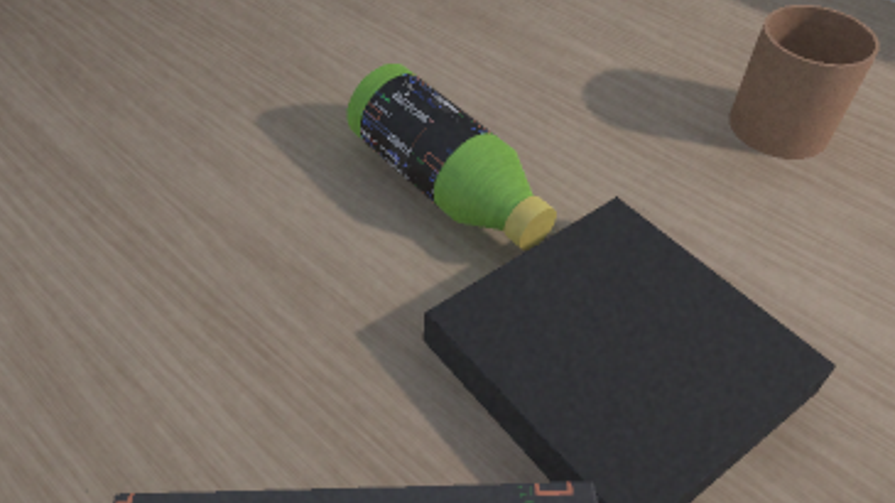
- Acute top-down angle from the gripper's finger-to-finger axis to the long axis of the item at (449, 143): 52 degrees
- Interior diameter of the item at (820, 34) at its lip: 0.065 metres
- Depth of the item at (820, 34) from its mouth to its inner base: 0.075 metres
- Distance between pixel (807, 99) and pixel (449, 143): 0.236 metres
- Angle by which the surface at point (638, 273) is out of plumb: 90 degrees
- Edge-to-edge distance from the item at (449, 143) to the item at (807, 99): 0.175 metres
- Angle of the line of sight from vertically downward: 41 degrees
